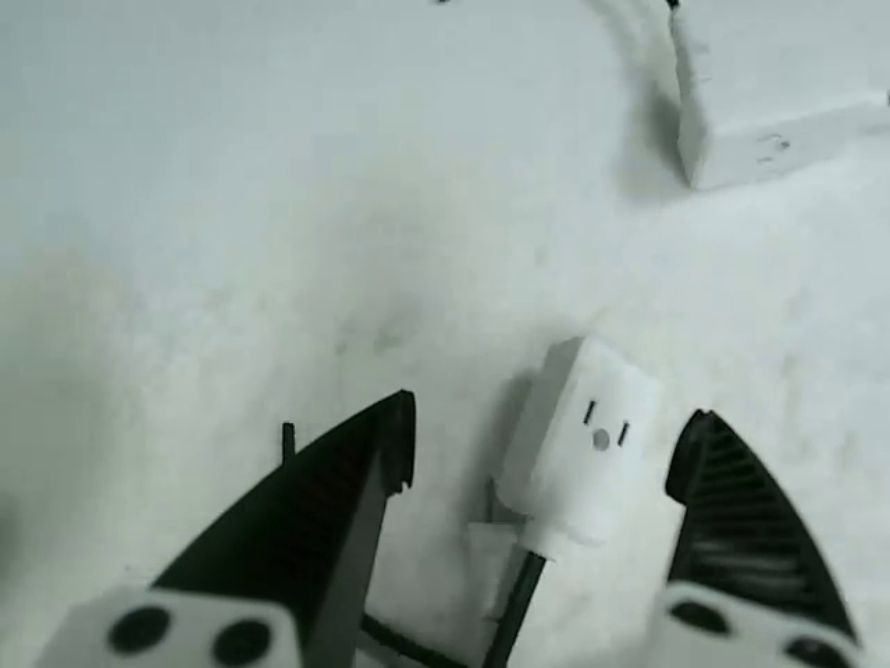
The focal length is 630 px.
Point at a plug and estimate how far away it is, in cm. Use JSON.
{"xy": [573, 459], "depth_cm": 17.0}
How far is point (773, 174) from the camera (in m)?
0.204
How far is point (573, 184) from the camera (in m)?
0.228
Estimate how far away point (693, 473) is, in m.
0.107
